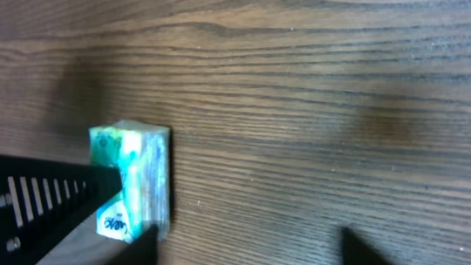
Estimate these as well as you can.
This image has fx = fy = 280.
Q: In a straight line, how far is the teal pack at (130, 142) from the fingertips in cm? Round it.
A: 11 centimetres
